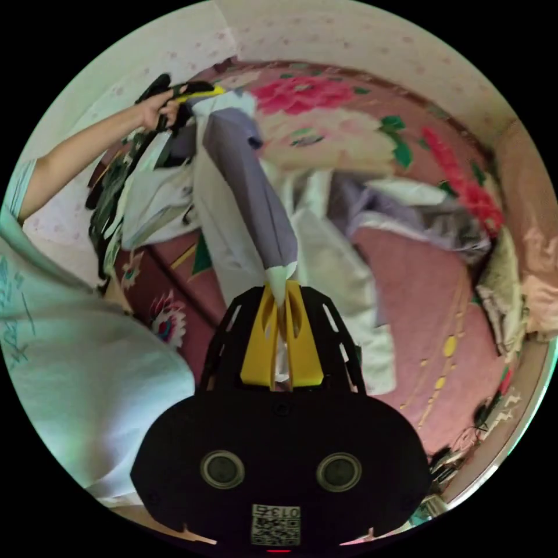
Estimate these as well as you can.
From the viewpoint of this photo, the spot at pixel (x=377, y=158) is ten inches away.
The distance from the camera to the spot at pixel (x=362, y=167) comes out to ten inches.
Seen from the camera, the spot at pixel (x=403, y=167) lies further off than the spot at pixel (x=303, y=416) by about eight inches.
Measured point to point, the spot at pixel (x=303, y=416) and the spot at pixel (x=403, y=167) are eighteen inches apart.
